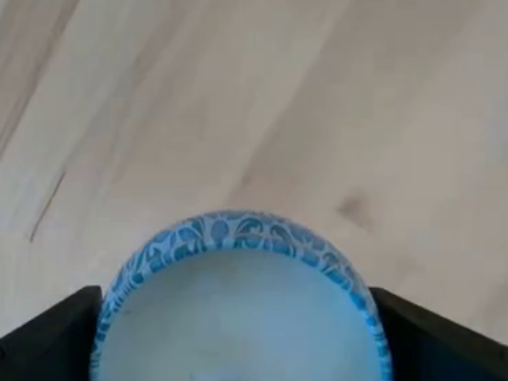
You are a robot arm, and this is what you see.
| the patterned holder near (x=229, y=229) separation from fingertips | 0.035 meters |
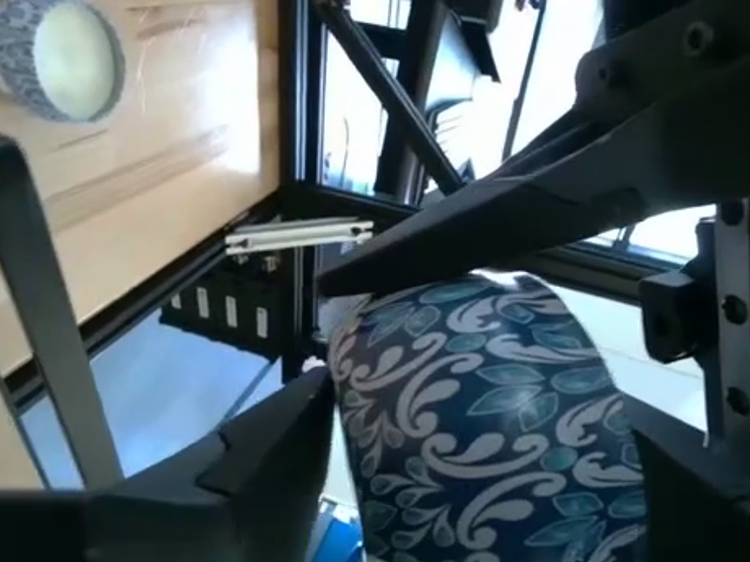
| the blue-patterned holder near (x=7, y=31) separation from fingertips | 0.268 meters |
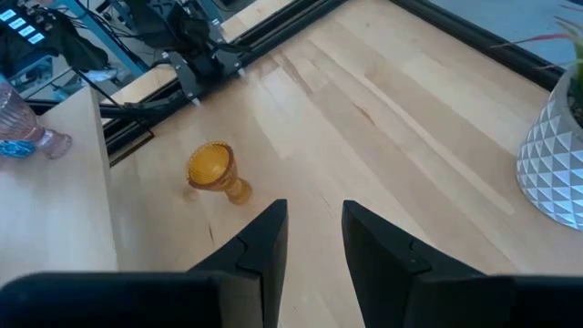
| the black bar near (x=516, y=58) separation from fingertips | 0.444 meters |
